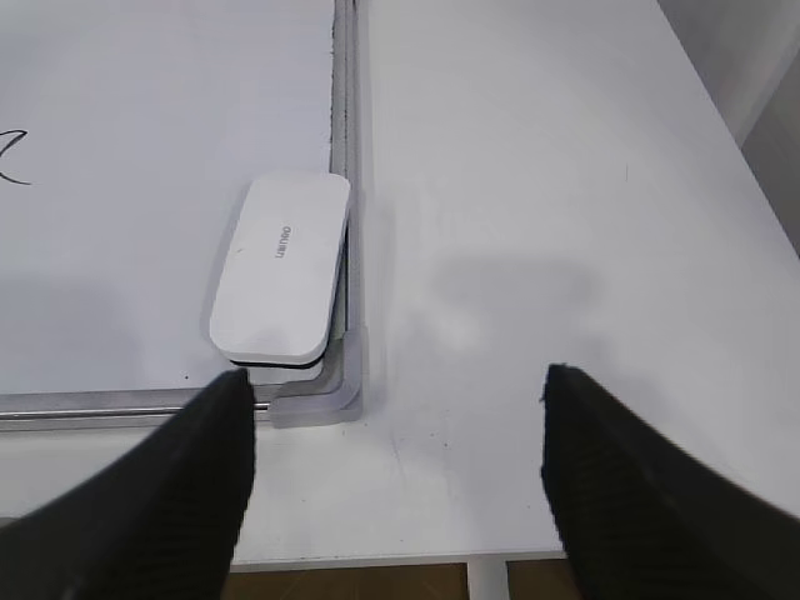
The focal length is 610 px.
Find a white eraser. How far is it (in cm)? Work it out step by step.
Location: (273, 305)
Endpoints: (226, 259), (336, 277)
Apparent size = √((336 - 226)² + (277 - 259)²) = 111 px
Real size ≈ 6.2 cm
Depth = focal length × real size / apparent size = 610 × 6.2 / 111 = 34.1 cm
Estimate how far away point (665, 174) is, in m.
0.447
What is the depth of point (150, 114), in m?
0.462
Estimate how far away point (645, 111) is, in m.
0.488
